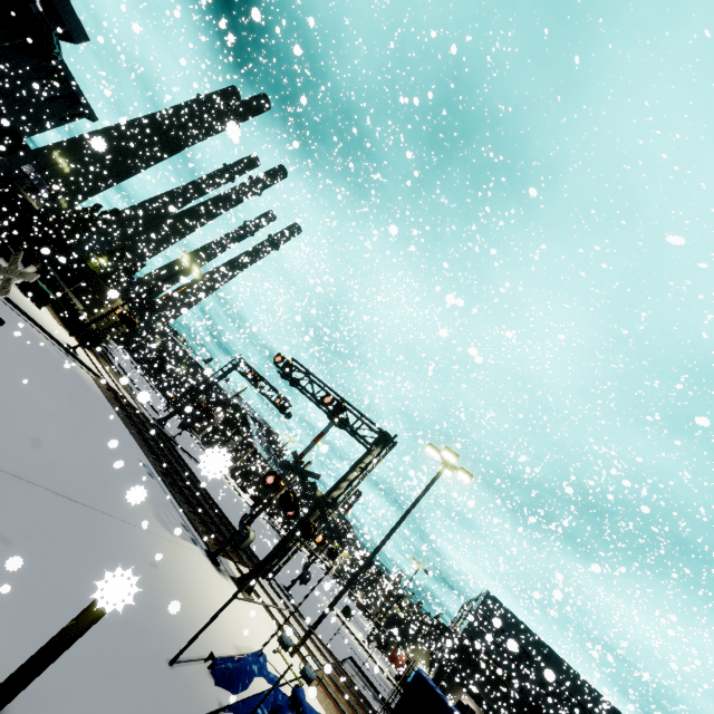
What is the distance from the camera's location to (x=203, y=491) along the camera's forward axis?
25094 mm

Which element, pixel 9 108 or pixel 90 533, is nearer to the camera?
pixel 90 533

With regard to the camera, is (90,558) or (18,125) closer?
(90,558)

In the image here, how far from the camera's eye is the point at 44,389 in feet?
42.4

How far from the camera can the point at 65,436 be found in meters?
11.3

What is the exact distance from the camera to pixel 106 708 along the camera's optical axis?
4656 mm

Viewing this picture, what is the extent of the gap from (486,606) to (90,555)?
53.5 metres

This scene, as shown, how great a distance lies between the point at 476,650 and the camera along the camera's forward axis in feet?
144

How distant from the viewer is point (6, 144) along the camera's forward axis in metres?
27.6

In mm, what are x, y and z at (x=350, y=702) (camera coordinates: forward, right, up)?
(15734, -270, -15218)

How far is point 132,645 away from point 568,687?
56.1 meters

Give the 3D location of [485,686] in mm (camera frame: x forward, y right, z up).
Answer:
(41969, 15148, -38756)

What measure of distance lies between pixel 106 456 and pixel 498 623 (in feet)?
45.1

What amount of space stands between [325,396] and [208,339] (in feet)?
25.3

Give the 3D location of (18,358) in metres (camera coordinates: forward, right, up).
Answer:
(13.10, -12.43, -0.06)

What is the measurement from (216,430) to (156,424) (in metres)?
29.2

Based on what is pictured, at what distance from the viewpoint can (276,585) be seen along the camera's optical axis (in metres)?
20.9

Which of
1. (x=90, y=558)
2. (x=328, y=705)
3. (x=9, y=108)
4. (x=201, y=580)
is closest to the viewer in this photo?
(x=90, y=558)

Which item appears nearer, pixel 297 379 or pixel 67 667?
pixel 67 667

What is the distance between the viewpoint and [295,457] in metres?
15.8

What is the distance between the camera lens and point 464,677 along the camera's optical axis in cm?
4162

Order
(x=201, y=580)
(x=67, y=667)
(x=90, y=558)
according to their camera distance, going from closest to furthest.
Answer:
(x=67, y=667) < (x=90, y=558) < (x=201, y=580)

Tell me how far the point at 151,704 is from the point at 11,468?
194 inches
